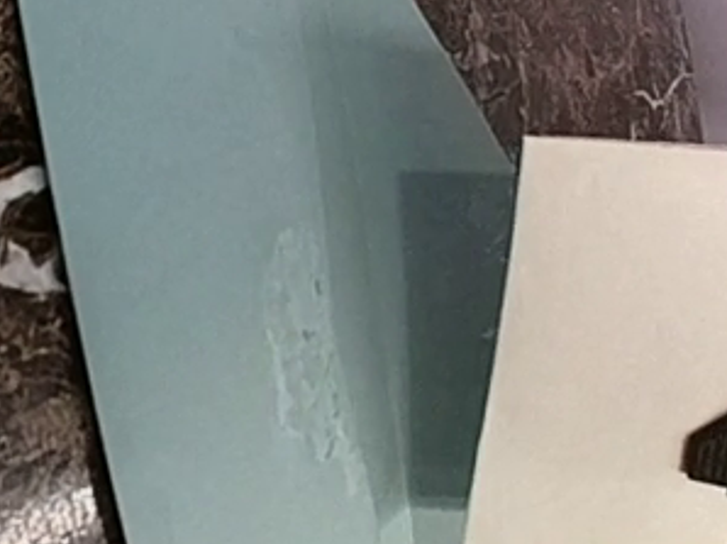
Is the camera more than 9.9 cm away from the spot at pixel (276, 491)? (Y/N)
Y

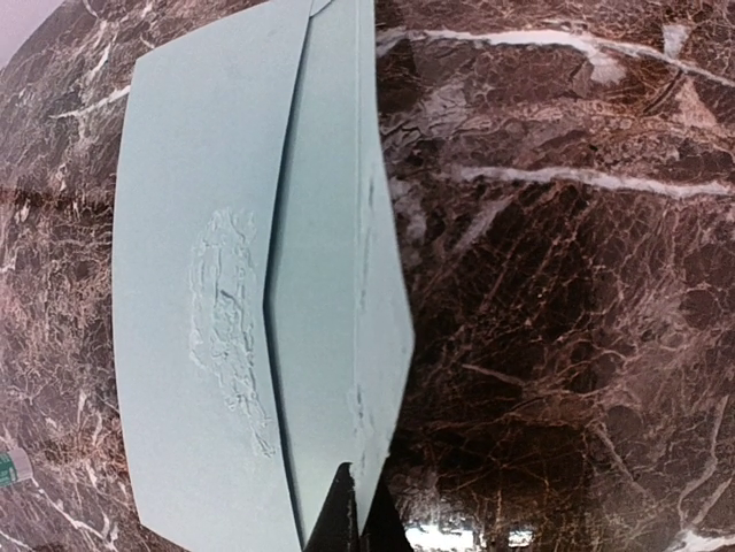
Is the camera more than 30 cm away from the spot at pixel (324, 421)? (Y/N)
N

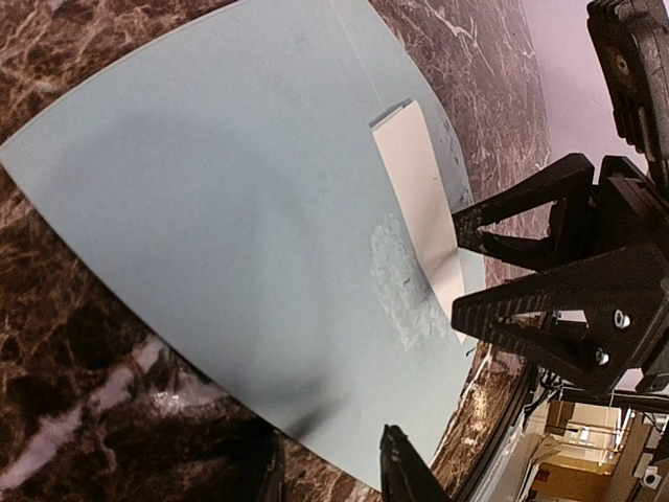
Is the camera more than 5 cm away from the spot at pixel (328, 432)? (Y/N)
Y

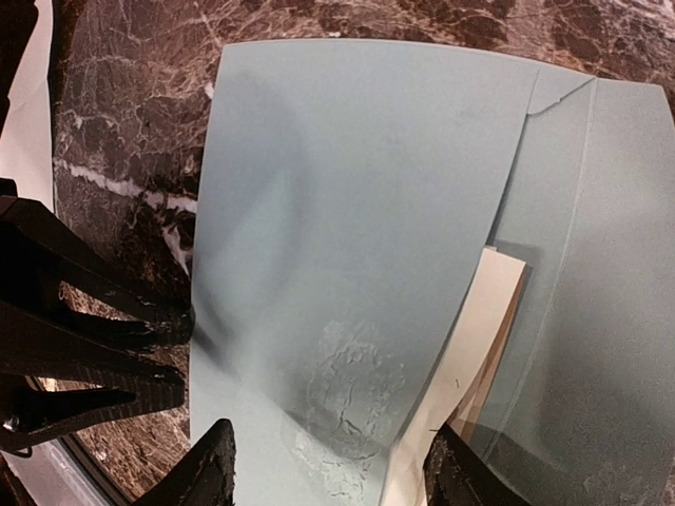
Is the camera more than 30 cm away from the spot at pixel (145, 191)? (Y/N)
N

